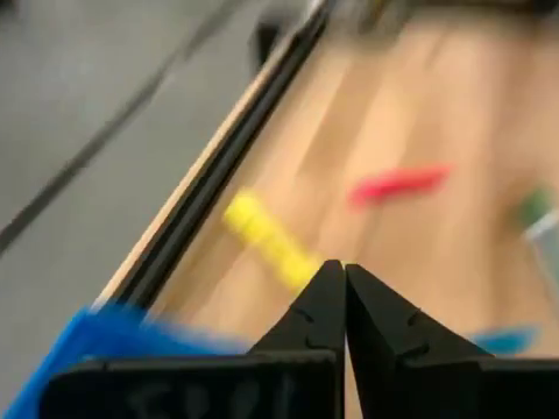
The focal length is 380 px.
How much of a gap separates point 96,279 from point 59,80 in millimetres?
1234

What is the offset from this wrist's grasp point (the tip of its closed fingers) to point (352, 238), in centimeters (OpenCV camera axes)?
(3.9, 0.3, 19.2)

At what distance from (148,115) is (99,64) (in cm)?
55.7

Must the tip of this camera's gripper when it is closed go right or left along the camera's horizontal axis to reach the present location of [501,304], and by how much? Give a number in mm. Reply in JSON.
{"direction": "right", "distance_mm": 139}

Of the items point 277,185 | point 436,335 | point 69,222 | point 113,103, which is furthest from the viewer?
point 113,103

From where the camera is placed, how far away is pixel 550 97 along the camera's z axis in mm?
392

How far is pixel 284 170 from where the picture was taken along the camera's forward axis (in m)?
0.35

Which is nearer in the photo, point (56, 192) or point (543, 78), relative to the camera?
point (543, 78)

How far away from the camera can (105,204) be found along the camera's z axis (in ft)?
4.80

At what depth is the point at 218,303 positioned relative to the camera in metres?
0.28

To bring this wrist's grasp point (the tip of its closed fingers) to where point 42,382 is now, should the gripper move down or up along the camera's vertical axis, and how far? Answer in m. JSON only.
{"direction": "down", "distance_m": 0.067}

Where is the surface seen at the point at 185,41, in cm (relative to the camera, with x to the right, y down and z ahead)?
(-51.8, -94.1, 216.2)

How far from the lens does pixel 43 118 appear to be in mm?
1802

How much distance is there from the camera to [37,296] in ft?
4.09

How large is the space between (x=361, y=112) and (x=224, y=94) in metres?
1.54

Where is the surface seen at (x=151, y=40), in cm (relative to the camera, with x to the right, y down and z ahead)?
(-71.0, -95.2, 218.6)

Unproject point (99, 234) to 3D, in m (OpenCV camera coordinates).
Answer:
(-0.626, 0.088, 1.376)

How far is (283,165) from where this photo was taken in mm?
356

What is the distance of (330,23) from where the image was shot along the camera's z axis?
1.621ft

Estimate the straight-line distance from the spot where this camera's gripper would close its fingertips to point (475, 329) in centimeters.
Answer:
18.9

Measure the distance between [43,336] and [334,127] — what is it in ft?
3.84

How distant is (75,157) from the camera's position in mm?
1632

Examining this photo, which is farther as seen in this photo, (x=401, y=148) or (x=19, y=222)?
(x=19, y=222)

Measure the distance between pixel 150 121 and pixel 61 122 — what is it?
0.41 metres

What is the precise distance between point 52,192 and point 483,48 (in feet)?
5.09

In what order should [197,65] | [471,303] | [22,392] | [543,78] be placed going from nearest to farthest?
1. [22,392]
2. [471,303]
3. [543,78]
4. [197,65]
